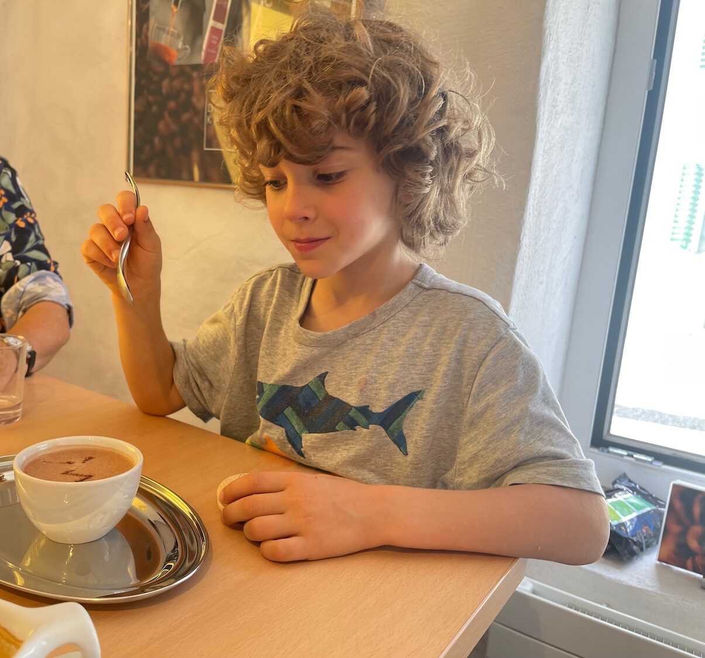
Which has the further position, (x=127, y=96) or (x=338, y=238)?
(x=127, y=96)

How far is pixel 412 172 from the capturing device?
837mm

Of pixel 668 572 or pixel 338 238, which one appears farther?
pixel 668 572

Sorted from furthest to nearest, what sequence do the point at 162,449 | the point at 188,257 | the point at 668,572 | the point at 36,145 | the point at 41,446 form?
the point at 36,145 > the point at 188,257 > the point at 668,572 > the point at 162,449 > the point at 41,446

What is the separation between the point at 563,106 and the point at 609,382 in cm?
60

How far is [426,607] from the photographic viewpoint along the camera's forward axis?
51cm

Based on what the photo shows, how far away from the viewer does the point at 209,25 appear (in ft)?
5.57

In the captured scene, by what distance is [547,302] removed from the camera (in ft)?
4.27

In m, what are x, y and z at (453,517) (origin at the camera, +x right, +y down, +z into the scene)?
(0.10, 0.18, 0.61)

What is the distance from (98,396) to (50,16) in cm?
182

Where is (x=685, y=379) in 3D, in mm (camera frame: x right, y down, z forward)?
(702, 107, 1323)

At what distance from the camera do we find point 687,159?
1279 mm

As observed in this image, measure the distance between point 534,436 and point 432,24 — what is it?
89 cm

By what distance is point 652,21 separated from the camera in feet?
4.12

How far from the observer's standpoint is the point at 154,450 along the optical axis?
772mm

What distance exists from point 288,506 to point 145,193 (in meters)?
1.57

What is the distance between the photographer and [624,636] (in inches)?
45.5

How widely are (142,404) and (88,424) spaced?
10 cm

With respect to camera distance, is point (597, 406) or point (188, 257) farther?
point (188, 257)

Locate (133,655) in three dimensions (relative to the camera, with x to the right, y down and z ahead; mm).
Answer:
(-149, 222, 428)

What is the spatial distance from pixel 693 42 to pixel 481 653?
132 cm

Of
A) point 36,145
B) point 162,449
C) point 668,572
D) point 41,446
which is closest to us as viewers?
point 41,446

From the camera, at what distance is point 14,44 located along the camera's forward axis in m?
2.30
